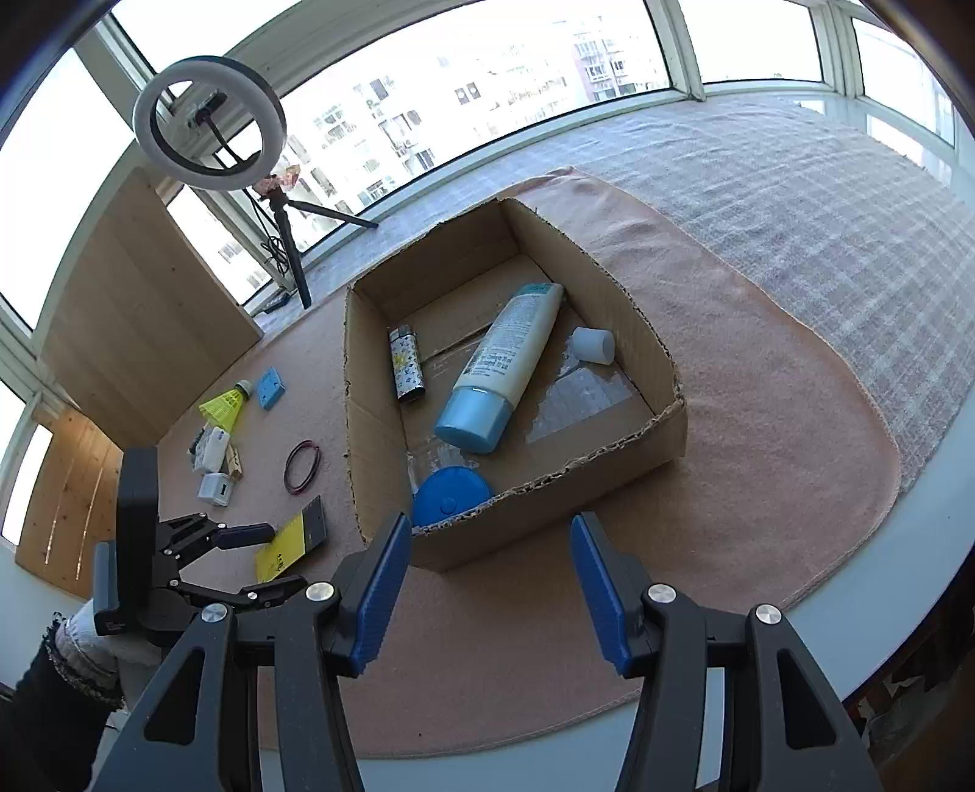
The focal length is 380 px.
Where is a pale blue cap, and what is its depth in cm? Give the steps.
Position in the image: (472, 421)
Edges: (445, 405), (501, 433)
Span in pixels = sqrt((501 - 445)^2 + (433 - 405)^2) = 63 px
True span ≈ 3.8 cm
Distance = focal length * true span / span in pixels = 380 * 3.8 / 63 = 22.9 cm
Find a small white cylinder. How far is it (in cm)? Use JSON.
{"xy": [590, 345], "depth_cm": 22.3}
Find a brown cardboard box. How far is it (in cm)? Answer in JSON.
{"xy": [587, 430], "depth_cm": 21.5}
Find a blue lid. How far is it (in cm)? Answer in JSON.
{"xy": [451, 490], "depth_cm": 21.3}
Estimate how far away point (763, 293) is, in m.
0.212
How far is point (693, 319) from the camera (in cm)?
22.8
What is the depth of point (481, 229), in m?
0.310
